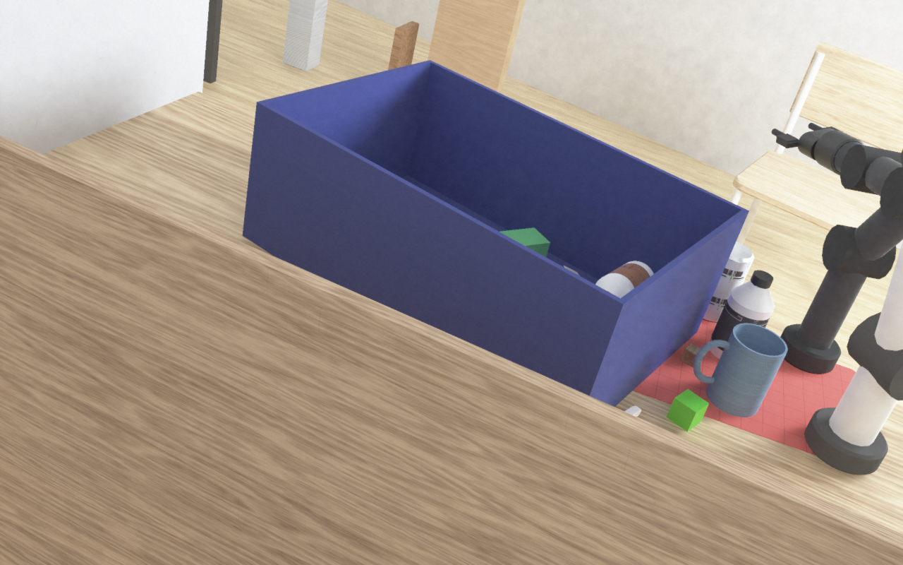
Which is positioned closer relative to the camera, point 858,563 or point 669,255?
point 858,563

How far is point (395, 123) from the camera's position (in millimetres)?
1607

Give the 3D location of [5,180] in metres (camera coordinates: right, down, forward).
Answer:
(-0.516, -0.118, 1.091)

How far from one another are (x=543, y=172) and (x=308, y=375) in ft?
2.178

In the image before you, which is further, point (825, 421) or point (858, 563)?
point (825, 421)

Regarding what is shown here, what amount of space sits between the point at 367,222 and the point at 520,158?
392 millimetres

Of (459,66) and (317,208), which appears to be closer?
(317,208)

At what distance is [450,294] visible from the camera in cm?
122.0

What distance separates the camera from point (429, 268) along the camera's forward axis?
4.023 ft

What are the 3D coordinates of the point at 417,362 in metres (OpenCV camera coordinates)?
(-0.035, 0.081, 0.955)

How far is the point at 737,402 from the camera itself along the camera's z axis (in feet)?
4.265

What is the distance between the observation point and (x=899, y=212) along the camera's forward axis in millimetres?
1230

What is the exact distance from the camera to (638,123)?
14.483 ft

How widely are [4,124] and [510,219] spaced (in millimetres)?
808

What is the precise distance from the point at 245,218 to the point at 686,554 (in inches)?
32.20

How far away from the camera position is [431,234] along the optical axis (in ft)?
3.955

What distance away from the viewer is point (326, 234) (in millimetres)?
1322
